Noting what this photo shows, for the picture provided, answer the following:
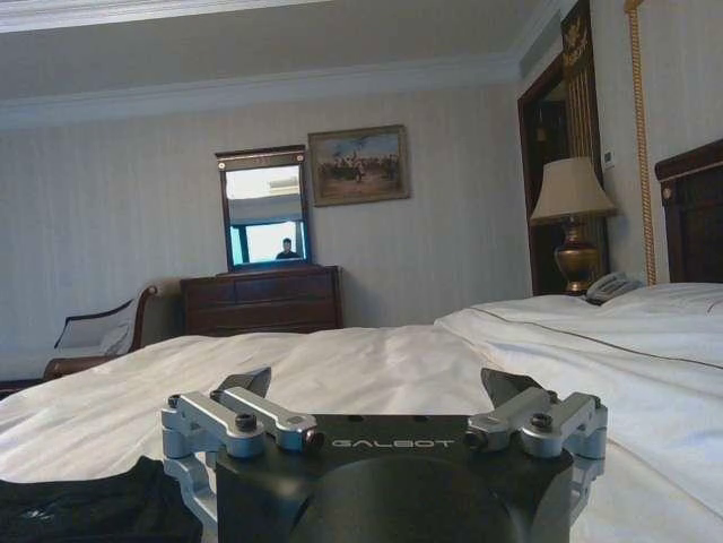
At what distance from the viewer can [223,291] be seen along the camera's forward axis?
3117mm

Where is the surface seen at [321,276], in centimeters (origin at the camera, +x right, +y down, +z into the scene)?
(-24.4, 1.5, 309.2)

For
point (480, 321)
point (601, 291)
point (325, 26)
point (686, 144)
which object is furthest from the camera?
point (325, 26)

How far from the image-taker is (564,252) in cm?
227.2

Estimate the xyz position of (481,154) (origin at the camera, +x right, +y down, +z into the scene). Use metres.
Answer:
(0.997, -0.954, 3.522)

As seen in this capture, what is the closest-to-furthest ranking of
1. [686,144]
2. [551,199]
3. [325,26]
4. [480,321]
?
[480,321] < [686,144] < [551,199] < [325,26]

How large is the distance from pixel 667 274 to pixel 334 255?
7.380 ft

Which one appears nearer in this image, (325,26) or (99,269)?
(325,26)

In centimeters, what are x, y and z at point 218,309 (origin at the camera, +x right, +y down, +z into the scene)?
(-97.0, 24.6, 311.8)

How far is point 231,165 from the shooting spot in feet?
11.562

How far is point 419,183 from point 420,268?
675 mm

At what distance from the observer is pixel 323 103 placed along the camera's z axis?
353.6 cm

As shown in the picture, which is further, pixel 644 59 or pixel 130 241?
pixel 130 241

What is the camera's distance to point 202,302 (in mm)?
3125

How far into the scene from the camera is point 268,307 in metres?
3.098

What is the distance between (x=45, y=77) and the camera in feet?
10.526

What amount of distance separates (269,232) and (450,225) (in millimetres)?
1438

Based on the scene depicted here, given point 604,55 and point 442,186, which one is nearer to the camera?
point 604,55

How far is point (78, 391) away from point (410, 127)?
10.227 ft

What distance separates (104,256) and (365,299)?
2.143m

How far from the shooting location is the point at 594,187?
7.156 feet

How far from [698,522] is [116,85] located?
4.093m

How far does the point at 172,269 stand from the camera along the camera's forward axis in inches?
140.48
